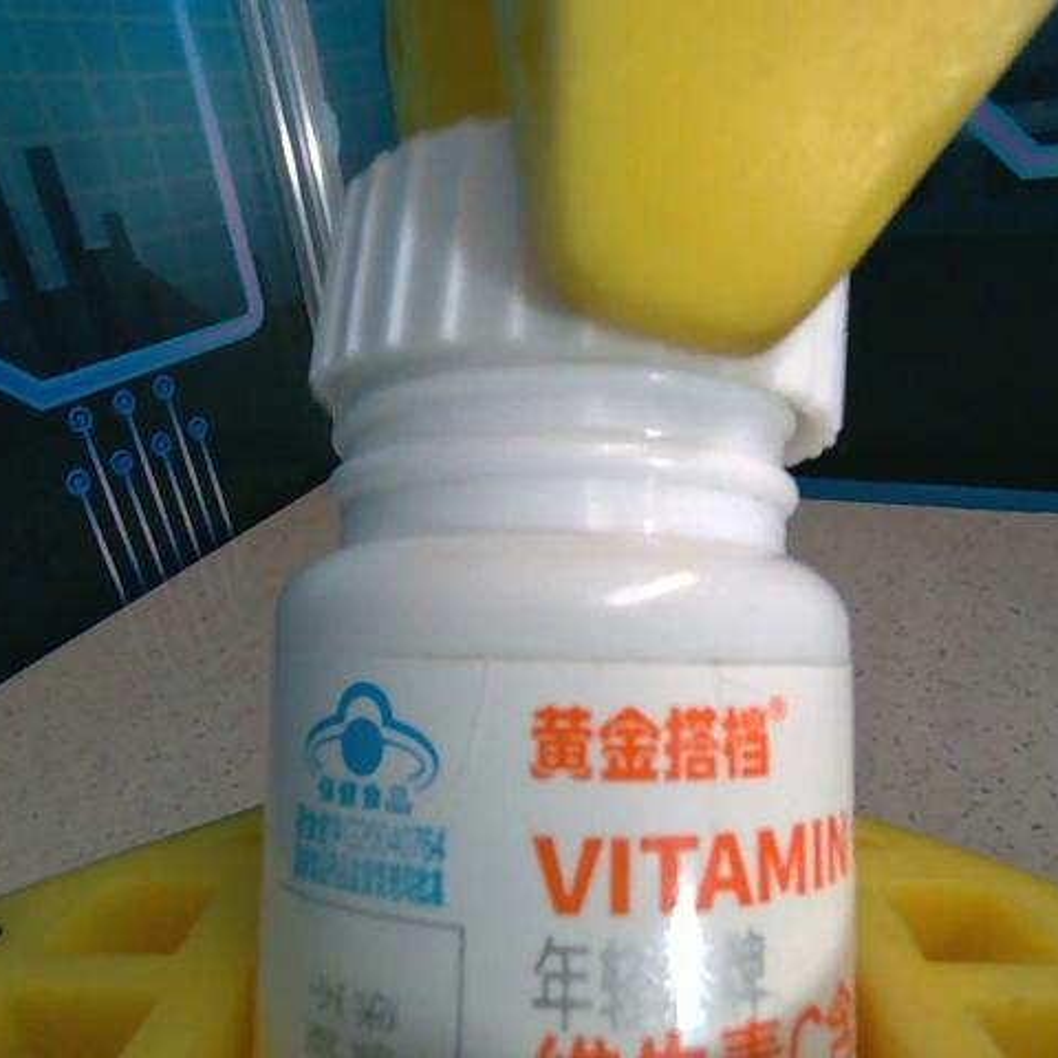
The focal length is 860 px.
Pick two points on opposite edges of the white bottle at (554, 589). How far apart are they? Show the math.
Actual span ≈ 3.9 cm
Endpoints: (287, 589), (832, 589)
Apparent span = 832 - 287 = 545 px
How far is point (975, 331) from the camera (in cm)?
56.9
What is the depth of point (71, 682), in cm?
51.2
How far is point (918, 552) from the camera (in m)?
0.521
